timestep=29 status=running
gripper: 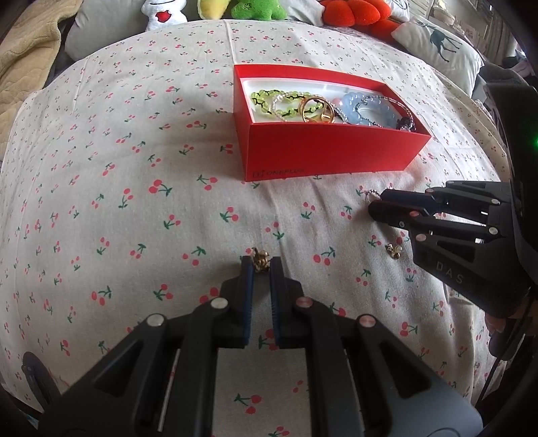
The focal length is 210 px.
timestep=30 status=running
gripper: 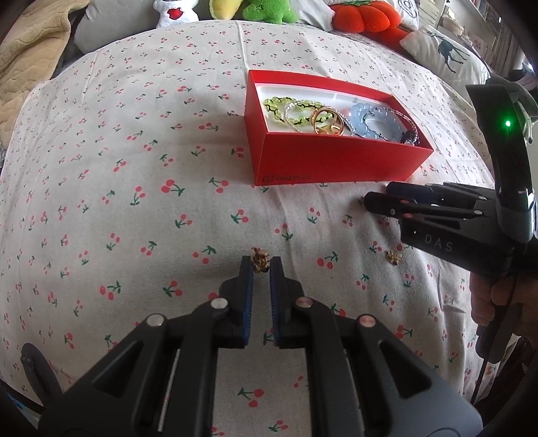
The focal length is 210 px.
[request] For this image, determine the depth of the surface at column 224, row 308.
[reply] Around 7.1 centimeters.
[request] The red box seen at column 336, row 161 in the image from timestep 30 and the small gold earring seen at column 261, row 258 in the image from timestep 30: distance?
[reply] Around 9.3 centimeters.
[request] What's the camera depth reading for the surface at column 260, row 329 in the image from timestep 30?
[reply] Around 11.3 centimeters.
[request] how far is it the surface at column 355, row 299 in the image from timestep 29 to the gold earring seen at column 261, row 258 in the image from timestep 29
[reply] Around 7.1 centimeters.
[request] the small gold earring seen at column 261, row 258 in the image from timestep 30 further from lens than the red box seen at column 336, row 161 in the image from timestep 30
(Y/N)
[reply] N.
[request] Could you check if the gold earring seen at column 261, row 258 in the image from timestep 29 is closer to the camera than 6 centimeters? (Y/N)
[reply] N.
